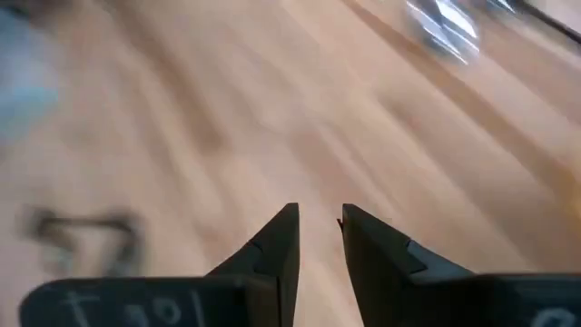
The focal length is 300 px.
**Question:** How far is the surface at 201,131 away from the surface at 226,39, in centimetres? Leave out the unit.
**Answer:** 11.4

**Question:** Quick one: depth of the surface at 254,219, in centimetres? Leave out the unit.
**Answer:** 28.0

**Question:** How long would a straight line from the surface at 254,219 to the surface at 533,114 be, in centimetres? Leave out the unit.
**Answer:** 24.1

